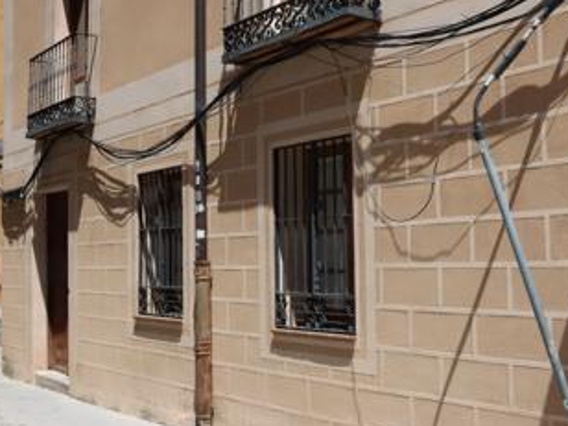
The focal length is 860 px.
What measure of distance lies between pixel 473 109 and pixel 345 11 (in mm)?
1235

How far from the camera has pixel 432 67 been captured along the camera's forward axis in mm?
5599

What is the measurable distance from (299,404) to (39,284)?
20.5 ft

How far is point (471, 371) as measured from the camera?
5.18 m

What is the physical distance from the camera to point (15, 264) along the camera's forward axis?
488 inches

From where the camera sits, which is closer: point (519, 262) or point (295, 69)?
point (519, 262)

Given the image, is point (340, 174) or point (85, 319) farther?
point (85, 319)

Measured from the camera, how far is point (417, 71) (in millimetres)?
5708

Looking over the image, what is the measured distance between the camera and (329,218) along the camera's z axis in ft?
21.5

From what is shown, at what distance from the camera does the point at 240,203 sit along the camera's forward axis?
24.0 feet

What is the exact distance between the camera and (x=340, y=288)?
21.1 ft

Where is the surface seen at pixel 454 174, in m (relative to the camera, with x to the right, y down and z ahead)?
(1.06, -0.24, 5.38)

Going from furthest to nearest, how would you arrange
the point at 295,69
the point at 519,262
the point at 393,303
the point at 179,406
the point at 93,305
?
the point at 93,305
the point at 179,406
the point at 295,69
the point at 393,303
the point at 519,262

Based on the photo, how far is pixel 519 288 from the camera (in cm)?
491

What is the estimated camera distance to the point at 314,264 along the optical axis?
261 inches

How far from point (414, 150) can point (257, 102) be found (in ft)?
6.29

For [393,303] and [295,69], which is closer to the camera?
[393,303]

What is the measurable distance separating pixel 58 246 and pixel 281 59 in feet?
19.6

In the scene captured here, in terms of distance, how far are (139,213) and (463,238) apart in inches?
179

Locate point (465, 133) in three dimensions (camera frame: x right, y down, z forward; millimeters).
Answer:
(1117, -486, 5324)

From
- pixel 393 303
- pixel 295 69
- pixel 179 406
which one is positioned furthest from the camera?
pixel 179 406

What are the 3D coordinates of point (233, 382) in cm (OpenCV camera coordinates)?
(-44, 147, 739)

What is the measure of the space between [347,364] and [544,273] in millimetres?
1850
